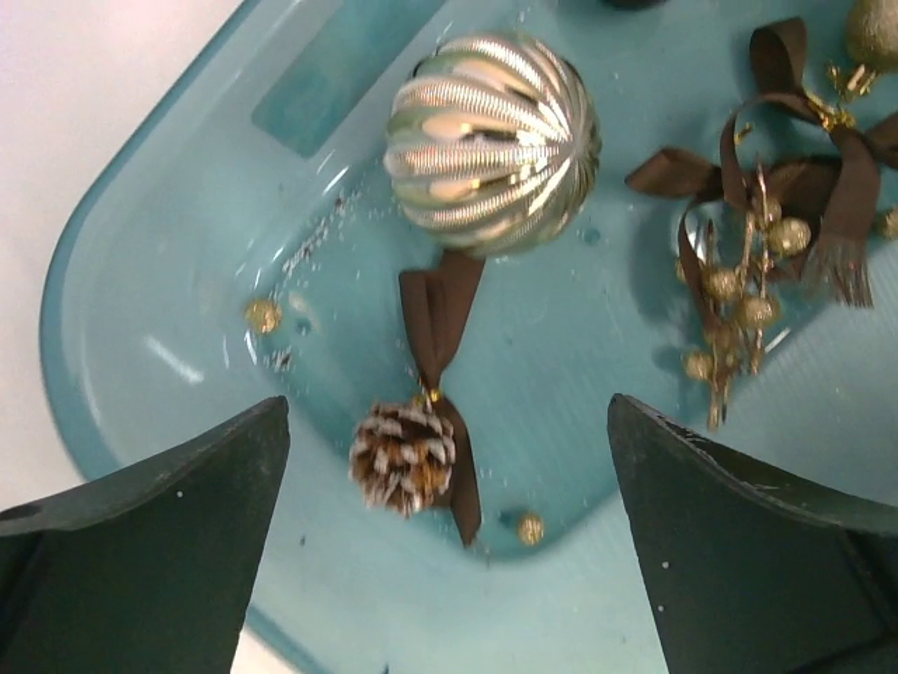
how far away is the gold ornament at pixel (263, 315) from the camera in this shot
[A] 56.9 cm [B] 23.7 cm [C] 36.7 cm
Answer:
B
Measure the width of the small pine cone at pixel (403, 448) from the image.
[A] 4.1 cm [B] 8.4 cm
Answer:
A
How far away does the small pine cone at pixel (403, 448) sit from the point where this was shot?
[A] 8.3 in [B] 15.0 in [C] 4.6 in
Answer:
A
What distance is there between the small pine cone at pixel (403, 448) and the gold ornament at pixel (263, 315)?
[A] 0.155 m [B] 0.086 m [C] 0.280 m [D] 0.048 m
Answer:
B
